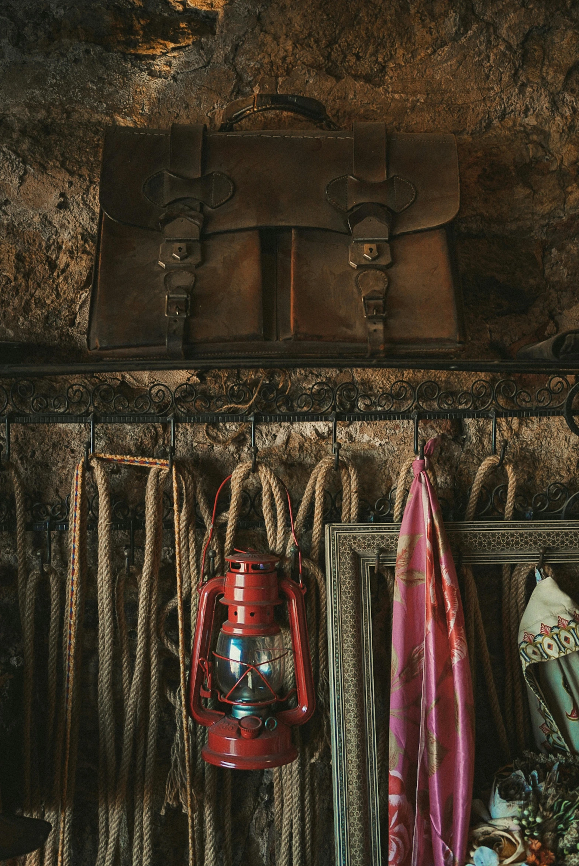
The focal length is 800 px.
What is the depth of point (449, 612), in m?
0.961
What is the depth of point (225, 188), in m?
0.979
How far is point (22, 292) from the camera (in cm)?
106.8
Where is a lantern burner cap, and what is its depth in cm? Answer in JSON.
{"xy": [253, 560], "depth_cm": 93.0}
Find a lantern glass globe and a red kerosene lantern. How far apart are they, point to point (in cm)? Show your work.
Lantern glass globe: pixel (250, 667), depth ~ 93.9 cm
Red kerosene lantern: pixel (250, 667), depth ~ 93.9 cm
Offset in the image plane ~ 0.1 cm
Depth offset = 93.9 - 93.9 = 0.0 cm
Straight-line distance = sqrt(offset in the image plane**2 + depth offset**2) = sqrt(0.1**2 + 0.0**2) = 0.1 cm
